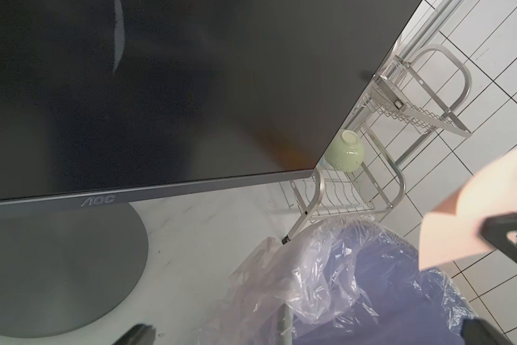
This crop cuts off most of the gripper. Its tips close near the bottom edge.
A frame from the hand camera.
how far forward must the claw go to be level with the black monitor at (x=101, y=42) About 13.6 centimetres.
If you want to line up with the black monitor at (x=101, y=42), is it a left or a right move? The answer is left.
